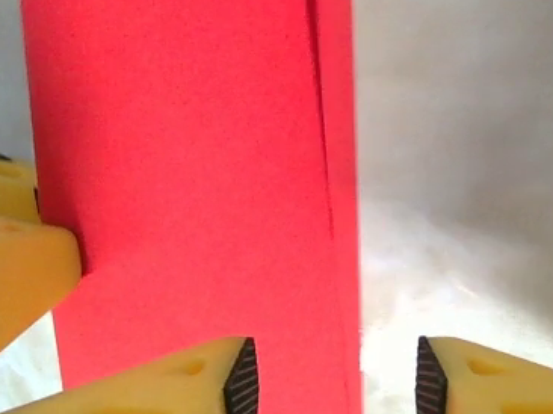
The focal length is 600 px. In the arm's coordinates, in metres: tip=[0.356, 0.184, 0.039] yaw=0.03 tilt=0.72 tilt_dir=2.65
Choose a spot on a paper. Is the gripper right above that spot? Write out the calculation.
Paper: at (177, 105)
Where the gripper would land: (424, 309)
Gap right in the picture: about -0.062 m
Gap up in the picture: about 0.039 m
Picture right, in the arm's axes = (cos(yaw), sin(yaw)) = (cos(0.03), sin(0.03)) = (1.000, 0.030)
Picture up, in the arm's axes = (-sin(yaw), cos(yaw)) = (-0.030, 1.000)
Move = gap right * picture right + gap up * picture up = -0.062 * (1.000, 0.030) + 0.039 * (-0.030, 1.000) = (-0.063, 0.037) m
Target = tip + move = (0.356, 0.184) + (-0.063, 0.037) = (0.293, 0.221) m
Distance to move = sqrt((-0.063)^2 + 0.037^2) = 0.073 m
Lined up (within 0.02 m)? 0.073 >= 0.02, so no
